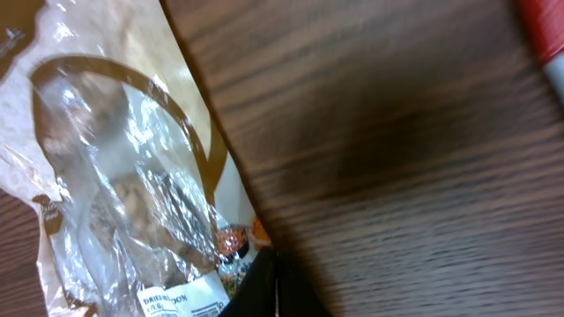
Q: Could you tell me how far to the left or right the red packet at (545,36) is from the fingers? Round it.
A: right by 7 centimetres
